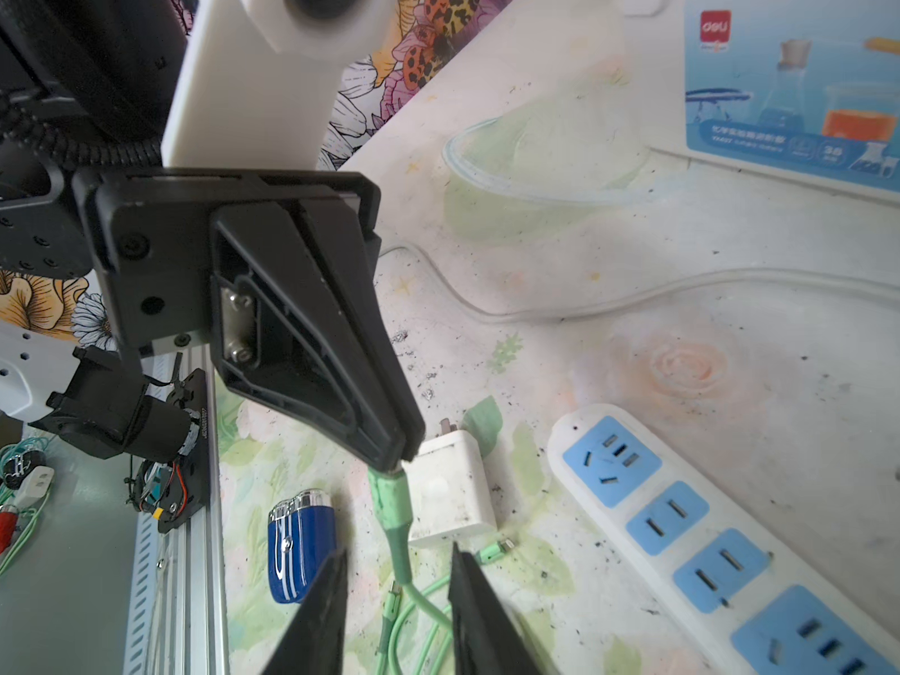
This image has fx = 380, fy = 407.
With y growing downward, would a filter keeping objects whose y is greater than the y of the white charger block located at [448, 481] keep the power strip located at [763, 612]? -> yes
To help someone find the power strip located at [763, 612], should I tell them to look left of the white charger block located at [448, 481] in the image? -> no
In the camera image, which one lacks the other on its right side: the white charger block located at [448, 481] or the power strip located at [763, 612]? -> the power strip
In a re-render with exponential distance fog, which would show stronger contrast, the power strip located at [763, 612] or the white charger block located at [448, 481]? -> the power strip
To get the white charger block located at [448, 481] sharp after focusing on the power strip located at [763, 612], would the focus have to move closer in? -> no
